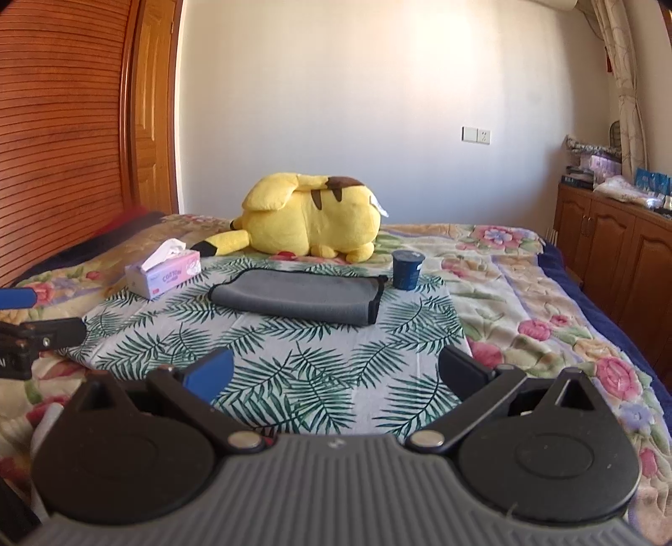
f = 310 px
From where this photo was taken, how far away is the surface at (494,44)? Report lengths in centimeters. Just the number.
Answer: 126.8
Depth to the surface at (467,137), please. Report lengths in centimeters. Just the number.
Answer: 153.7
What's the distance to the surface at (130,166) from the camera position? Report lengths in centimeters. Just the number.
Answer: 90.6
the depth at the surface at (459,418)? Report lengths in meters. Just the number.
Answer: 0.063
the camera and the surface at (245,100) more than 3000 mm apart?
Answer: No
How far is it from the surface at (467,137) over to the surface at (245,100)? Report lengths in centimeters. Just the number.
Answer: 135.0
